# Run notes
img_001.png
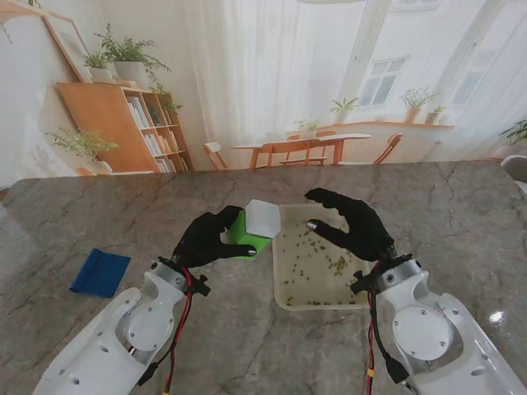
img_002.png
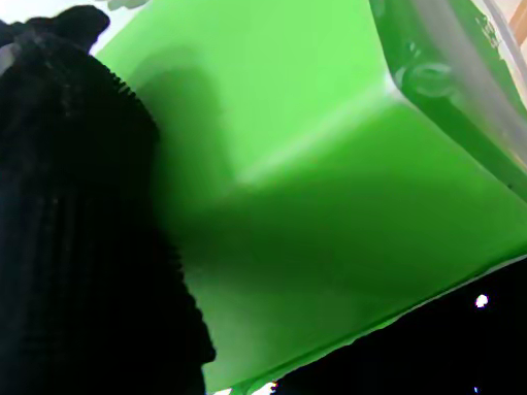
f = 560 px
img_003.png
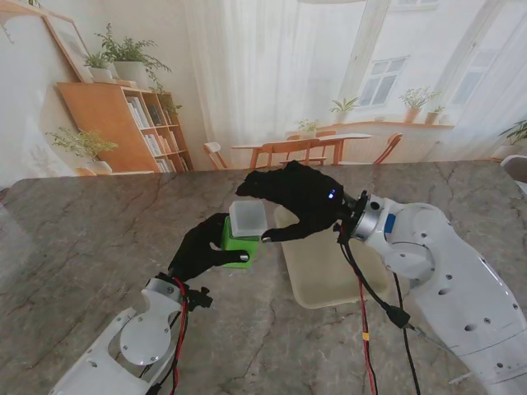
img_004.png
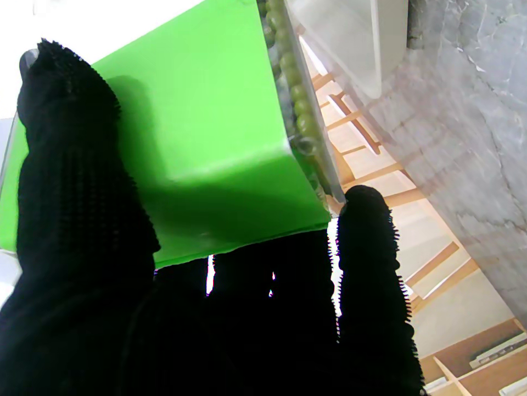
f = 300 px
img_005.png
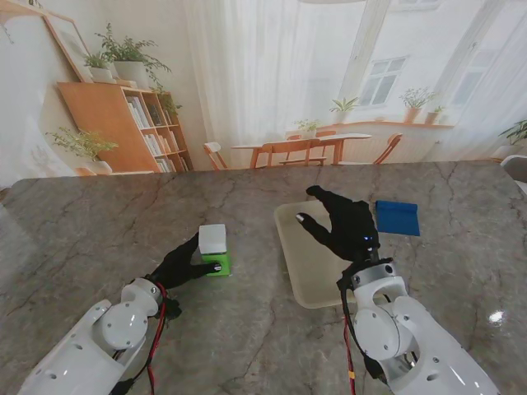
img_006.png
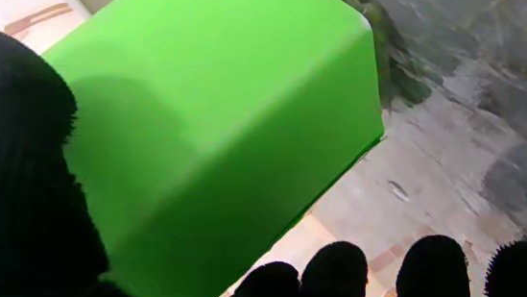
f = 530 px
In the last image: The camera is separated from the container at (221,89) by 109 millimetres.
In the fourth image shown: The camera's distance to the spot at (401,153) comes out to 465 millimetres.
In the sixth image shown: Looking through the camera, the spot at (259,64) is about 111 millimetres away.
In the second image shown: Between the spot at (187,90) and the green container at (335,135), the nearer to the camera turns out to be the green container at (335,135).
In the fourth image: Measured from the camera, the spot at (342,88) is 573 millimetres away.
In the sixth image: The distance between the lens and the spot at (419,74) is 128 millimetres.
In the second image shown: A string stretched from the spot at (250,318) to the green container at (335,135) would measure 43 millimetres.
